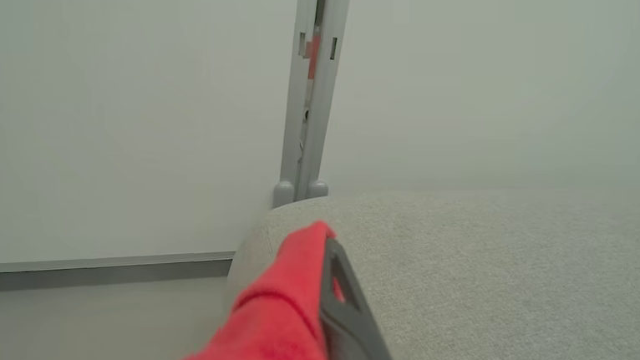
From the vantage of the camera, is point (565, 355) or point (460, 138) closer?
point (565, 355)

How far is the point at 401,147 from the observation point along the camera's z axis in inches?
29.98

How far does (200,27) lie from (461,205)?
16.64 inches

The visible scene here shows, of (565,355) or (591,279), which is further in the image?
(591,279)

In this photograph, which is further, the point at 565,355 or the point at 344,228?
the point at 344,228

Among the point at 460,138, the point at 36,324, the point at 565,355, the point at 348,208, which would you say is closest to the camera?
the point at 565,355

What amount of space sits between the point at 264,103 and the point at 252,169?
0.376 ft

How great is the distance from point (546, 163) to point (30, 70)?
933mm

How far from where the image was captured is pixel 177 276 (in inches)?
30.16

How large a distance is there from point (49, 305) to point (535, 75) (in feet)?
3.121

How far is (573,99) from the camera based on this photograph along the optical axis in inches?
32.16

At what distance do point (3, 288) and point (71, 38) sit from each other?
46.6 centimetres

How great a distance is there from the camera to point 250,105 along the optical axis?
2.129 ft

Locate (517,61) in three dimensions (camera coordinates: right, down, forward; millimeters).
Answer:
(347, -208, 745)

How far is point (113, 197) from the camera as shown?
645mm

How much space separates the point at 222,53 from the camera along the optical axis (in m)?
0.603

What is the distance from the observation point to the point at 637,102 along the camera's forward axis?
864 mm

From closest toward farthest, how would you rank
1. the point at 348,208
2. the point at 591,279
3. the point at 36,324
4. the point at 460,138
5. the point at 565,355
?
the point at 565,355, the point at 591,279, the point at 348,208, the point at 36,324, the point at 460,138

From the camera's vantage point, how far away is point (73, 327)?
0.622 metres

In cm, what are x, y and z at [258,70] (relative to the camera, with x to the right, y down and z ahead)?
(-9.3, -16.6, 63.1)

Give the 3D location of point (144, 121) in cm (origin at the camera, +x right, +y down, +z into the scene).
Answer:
(-26.5, -8.8, 60.9)

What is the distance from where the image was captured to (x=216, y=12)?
577mm

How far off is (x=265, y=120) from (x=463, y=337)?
47.7 cm
